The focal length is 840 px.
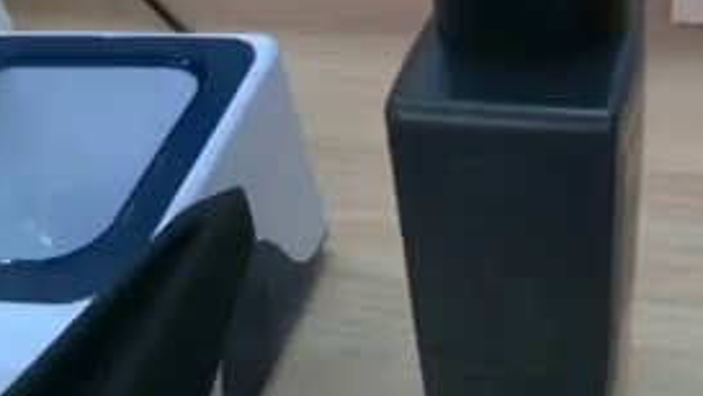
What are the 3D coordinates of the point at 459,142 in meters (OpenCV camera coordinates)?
(0.015, -0.008, 0.117)

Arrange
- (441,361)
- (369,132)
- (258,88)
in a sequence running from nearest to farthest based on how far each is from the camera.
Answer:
(441,361), (258,88), (369,132)

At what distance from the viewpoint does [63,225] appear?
0.610ft

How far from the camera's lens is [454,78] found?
12.1 centimetres

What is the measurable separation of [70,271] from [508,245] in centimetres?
8.8

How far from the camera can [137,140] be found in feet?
0.674

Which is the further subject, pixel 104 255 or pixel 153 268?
pixel 104 255

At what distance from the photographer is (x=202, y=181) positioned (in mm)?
190

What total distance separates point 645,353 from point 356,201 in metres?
0.112

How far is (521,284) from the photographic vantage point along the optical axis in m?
0.128

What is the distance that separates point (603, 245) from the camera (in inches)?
4.67

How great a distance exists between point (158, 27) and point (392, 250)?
22.8 cm

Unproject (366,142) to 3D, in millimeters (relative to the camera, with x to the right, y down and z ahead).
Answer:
(7, -20, 315)

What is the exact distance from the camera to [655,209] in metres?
0.254

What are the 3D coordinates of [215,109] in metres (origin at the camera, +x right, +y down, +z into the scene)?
(-0.030, -0.020, 0.208)

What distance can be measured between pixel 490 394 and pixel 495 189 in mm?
45

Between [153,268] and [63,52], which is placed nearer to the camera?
[153,268]

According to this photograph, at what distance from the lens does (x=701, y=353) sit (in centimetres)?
20.2

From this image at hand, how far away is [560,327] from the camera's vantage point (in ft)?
0.430

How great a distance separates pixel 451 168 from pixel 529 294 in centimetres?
2.5

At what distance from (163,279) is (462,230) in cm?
4.3

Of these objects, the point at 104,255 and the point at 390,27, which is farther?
the point at 390,27

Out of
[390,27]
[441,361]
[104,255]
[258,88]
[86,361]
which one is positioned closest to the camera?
[86,361]
